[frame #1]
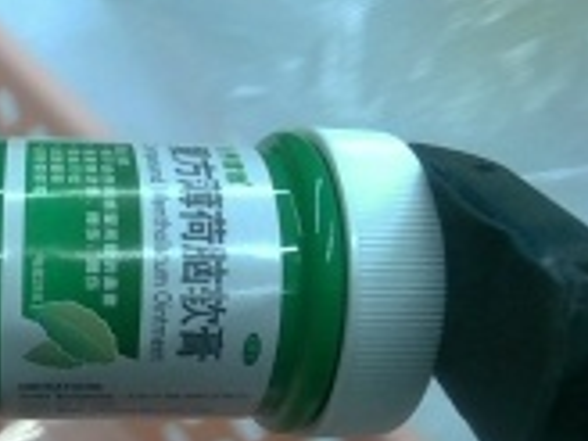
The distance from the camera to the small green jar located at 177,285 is 7.6 centimetres.
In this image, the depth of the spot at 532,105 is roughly 33.1 centimetres.
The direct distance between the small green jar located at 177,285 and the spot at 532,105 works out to 27.9 centimetres.
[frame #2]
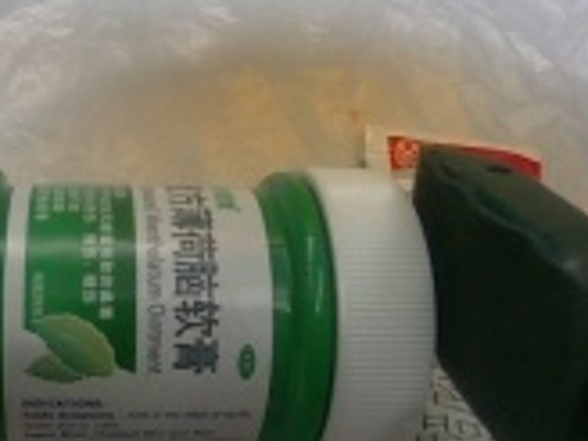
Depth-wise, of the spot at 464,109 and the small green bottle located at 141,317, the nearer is the small green bottle located at 141,317.
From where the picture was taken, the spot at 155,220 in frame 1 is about 7.7 centimetres away.
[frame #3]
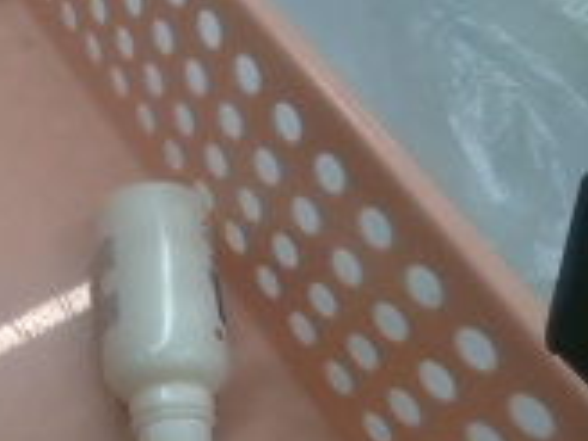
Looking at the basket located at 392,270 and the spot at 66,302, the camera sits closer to the basket located at 392,270.
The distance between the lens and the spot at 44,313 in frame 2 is 7.5 centimetres.
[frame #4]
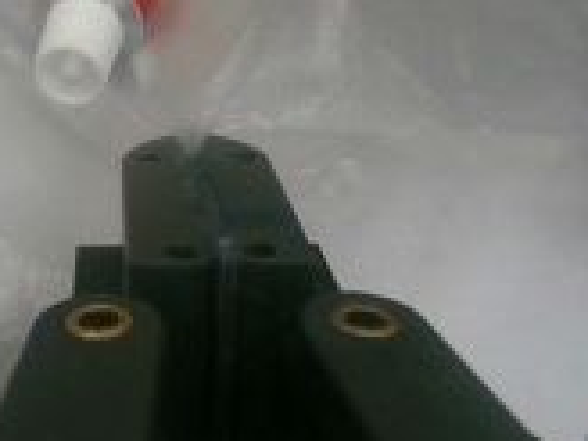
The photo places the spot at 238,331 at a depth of 8.6 centimetres.
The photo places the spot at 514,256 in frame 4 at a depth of 15.1 centimetres.
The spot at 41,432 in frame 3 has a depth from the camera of 18.5 centimetres.
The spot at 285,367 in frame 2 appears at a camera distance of 8.3 centimetres.
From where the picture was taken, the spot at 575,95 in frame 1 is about 34.1 centimetres away.
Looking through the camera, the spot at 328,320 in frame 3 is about 18.8 centimetres away.
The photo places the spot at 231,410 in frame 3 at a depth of 20.2 centimetres.
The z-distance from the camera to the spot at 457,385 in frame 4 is 7.1 centimetres.
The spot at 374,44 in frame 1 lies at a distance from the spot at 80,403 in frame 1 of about 28.2 centimetres.
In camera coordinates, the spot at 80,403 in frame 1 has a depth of 7.7 centimetres.
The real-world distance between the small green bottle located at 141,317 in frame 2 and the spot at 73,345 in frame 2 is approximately 0.7 centimetres.
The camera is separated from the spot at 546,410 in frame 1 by 7.3 centimetres.
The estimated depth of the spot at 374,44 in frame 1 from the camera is 33.8 centimetres.
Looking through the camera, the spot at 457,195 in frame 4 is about 15.9 centimetres away.
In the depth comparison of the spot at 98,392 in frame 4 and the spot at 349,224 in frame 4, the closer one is the spot at 98,392 in frame 4.
